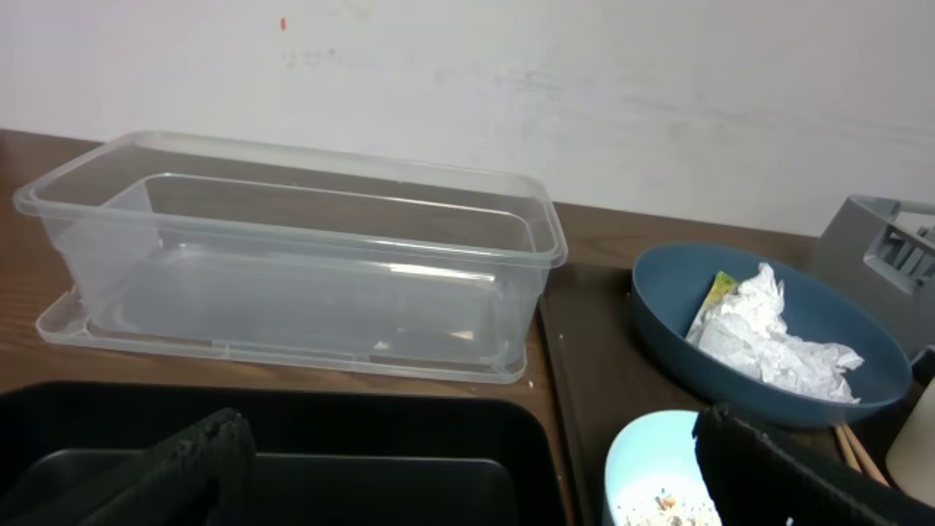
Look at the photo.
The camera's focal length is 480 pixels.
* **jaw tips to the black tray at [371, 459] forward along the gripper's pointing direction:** 5 in
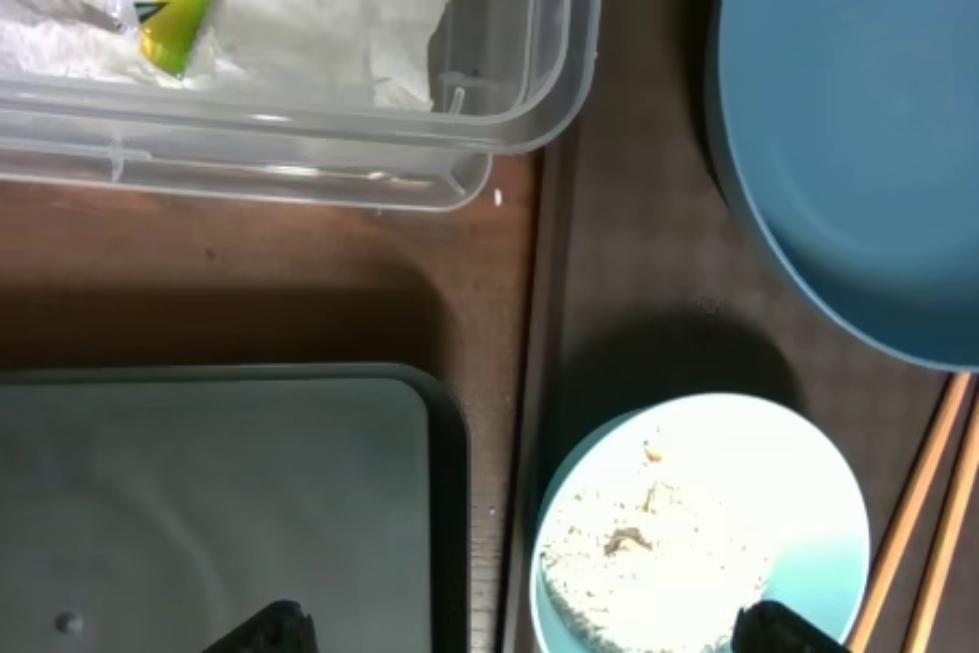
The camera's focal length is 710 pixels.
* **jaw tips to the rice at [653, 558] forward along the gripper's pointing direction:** 5 in
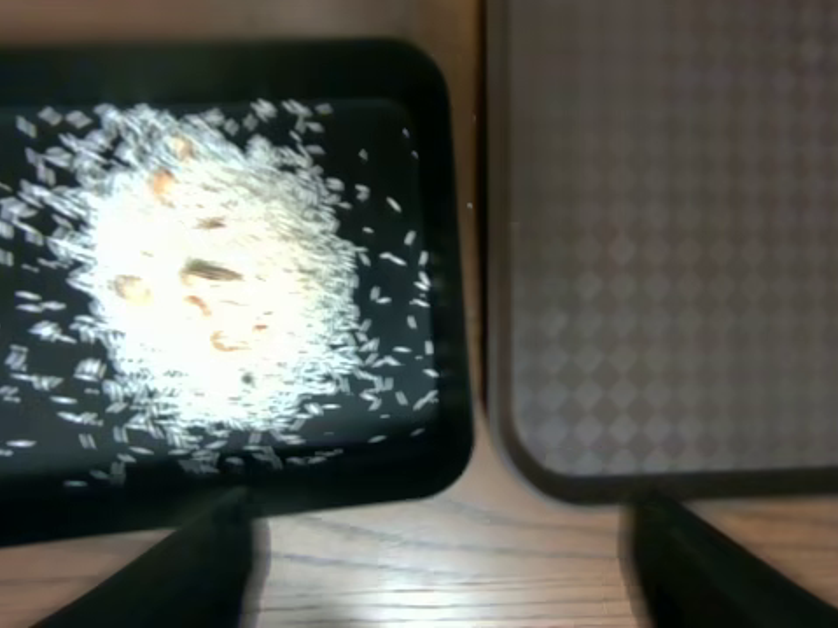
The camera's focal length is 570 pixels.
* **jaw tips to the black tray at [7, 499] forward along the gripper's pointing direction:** 4 in
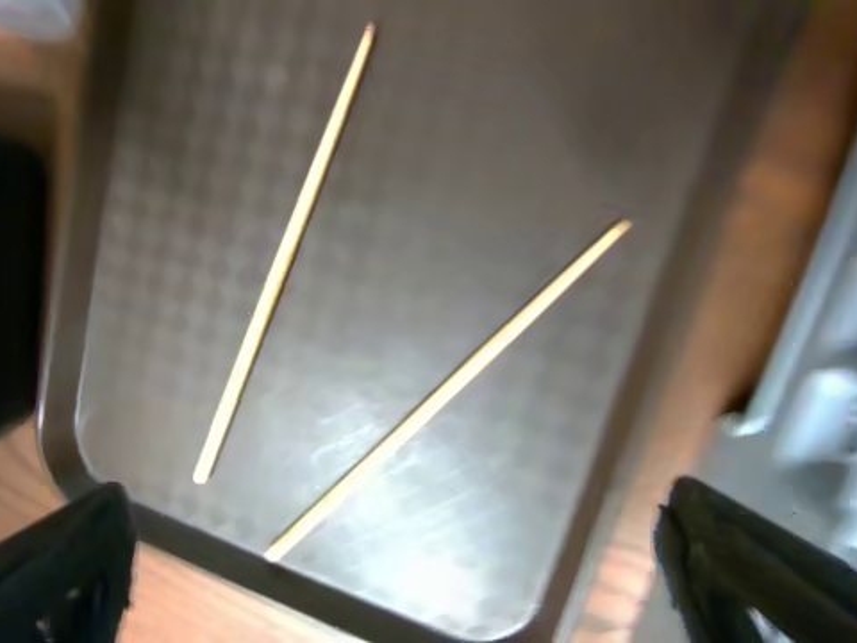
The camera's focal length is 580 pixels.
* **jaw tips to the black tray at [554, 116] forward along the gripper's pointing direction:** 7 in
